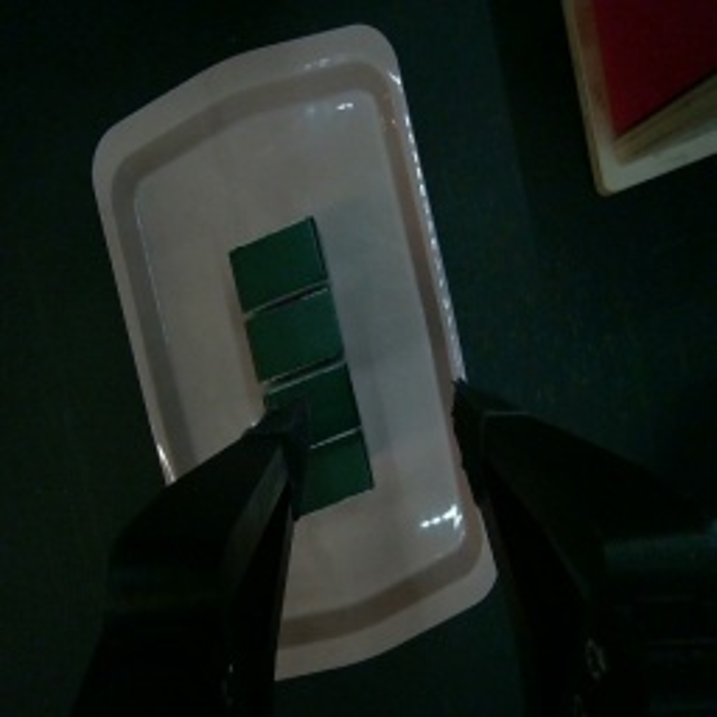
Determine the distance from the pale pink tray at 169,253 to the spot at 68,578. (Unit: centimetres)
Around 13.5 centimetres, point to point.
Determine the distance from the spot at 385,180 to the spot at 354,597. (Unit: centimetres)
Around 15.7 centimetres, point to point.
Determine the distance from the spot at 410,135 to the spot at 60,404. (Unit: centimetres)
Around 19.9 centimetres, point to point.
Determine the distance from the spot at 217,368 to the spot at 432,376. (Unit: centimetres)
Around 10.7 centimetres, point to point.
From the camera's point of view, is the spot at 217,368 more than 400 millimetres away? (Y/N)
N.
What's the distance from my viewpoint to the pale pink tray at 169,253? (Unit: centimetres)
Depth: 21.5 centimetres.
